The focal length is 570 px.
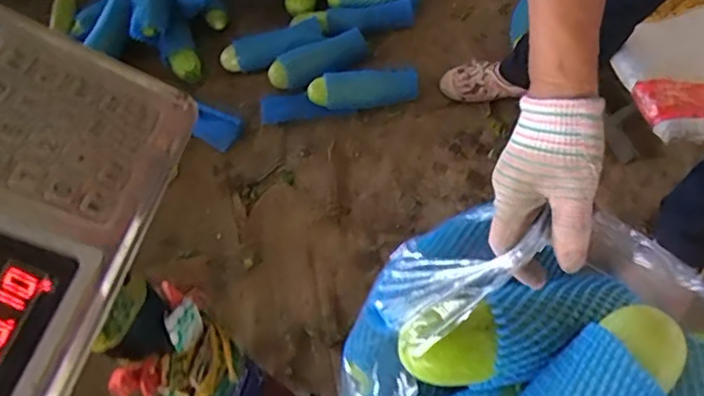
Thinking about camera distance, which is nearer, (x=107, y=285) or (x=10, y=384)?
(x=10, y=384)

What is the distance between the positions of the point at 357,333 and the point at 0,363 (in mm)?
293

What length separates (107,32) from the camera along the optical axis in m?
0.959

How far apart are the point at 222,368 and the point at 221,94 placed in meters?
0.599

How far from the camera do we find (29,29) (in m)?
0.350

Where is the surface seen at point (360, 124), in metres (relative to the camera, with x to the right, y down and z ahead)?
(0.018, -0.133, 1.010)

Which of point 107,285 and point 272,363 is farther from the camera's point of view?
point 272,363

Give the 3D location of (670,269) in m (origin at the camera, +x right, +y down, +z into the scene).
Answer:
(0.277, 0.061, 0.485)

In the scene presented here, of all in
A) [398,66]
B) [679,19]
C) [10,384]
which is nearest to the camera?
[10,384]

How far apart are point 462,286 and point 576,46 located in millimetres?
192

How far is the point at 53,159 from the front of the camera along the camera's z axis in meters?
0.344

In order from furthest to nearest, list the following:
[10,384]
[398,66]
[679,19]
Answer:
[398,66] → [679,19] → [10,384]

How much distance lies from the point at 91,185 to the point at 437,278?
0.825 ft

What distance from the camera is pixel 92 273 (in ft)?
1.118

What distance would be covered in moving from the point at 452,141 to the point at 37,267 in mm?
757

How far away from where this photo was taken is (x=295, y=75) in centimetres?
103.5

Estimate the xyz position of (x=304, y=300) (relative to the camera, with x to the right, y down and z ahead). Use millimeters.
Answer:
(-68, 150, 891)

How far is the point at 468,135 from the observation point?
987 mm

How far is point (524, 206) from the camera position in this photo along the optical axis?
390mm

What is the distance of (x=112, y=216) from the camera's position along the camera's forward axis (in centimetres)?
35.3

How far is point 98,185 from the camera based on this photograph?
0.352 metres

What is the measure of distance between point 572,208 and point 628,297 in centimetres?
17.6

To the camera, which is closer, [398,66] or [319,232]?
[319,232]
